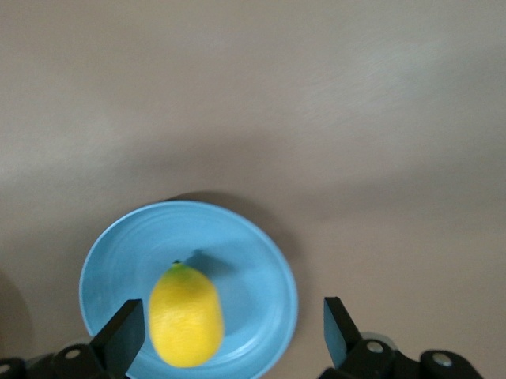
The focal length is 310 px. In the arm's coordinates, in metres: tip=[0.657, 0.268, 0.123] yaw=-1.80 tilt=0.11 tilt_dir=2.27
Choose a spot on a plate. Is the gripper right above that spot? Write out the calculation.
Plate: pixel (253, 261)
Where the gripper would land: (249, 233)
Gap right in the image ≈ 0.003 m
Gap up in the image ≈ -0.029 m
Image right, in the arm's axes = (cos(yaw), sin(yaw)) = (cos(-1.80), sin(-1.80)) = (-0.227, -0.974)
Image up, in the arm's axes = (-sin(yaw), cos(yaw)) = (0.974, -0.227)
Move = gap right · image right + gap up · image up = 0.003 · (-0.227, -0.974) + (-0.029) · (0.974, -0.227) = (-0.029, 0.004) m
Target = tip + move = (0.657, 0.268) + (-0.029, 0.004) = (0.628, 0.272) m
Distance to move = √((-0.029)² + 0.004²) = 0.029 m
Lined up (within 0.02 m)? 0.029 ≥ 0.02, so no
